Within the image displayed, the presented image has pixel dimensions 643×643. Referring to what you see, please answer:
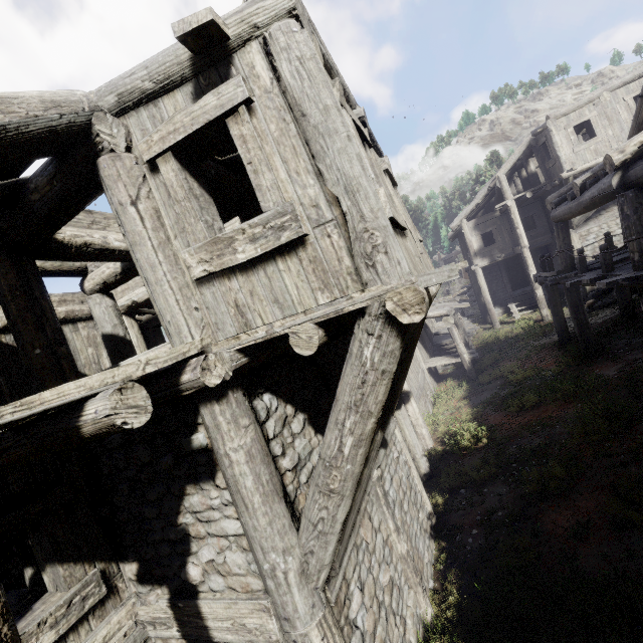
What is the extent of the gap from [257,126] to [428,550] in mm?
8440

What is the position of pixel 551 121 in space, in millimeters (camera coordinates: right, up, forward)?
(11358, 9917, 15906)

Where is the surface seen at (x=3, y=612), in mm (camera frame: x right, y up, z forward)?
(-1640, -1500, 1658)

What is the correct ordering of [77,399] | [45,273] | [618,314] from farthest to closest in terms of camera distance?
[618,314], [45,273], [77,399]

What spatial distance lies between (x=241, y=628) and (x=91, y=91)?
614 cm

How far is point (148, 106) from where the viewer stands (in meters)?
3.34

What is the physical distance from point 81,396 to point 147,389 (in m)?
1.14

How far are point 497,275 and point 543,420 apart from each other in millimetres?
16867

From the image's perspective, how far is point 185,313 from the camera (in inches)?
132

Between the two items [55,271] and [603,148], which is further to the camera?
[603,148]

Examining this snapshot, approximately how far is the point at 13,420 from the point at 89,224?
4.89 metres

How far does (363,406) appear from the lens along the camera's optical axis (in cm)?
286

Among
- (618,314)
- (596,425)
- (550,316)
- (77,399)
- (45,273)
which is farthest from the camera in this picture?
(550,316)

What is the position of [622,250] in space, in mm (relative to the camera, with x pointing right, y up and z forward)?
(10303, 2425, 11008)

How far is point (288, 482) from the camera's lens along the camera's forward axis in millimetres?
3844

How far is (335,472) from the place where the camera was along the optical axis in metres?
3.06

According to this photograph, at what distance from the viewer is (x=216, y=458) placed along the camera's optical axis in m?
3.49

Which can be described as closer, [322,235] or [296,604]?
[322,235]

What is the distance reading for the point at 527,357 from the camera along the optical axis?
589 inches

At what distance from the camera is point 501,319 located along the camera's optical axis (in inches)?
924

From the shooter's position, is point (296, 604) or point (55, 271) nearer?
point (296, 604)

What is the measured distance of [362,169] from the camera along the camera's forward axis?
2680 mm

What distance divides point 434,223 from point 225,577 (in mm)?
82785
